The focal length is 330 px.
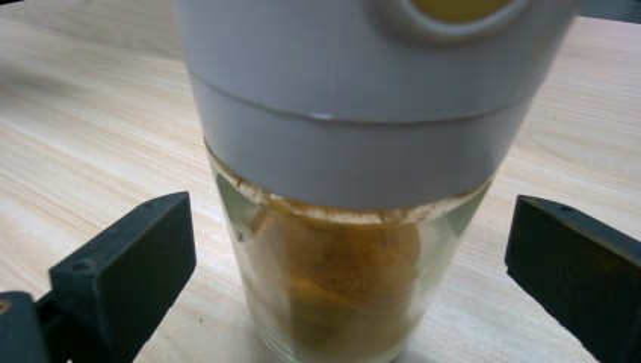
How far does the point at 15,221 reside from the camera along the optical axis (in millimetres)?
175

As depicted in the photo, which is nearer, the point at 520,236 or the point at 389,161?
the point at 389,161

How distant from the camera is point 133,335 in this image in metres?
0.065

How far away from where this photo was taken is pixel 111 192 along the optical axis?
0.193m

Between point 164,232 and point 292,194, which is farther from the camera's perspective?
point 164,232

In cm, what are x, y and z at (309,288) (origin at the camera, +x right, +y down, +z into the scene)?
(-0.2, 2.3, 6.9)

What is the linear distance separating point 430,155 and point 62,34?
1.612 ft

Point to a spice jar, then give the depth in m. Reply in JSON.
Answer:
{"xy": [356, 188], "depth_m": 0.060}

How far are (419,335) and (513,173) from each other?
13.4 cm

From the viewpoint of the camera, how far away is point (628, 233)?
178mm

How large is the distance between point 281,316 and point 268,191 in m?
0.043

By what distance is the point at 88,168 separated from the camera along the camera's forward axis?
20.8 centimetres

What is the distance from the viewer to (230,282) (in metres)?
0.153

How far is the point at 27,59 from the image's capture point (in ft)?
1.083

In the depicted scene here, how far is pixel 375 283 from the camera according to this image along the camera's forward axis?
3.15 inches

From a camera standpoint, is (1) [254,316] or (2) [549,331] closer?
(1) [254,316]

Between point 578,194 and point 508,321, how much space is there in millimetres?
110

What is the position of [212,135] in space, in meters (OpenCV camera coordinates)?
(-0.022, -0.010, 0.069)
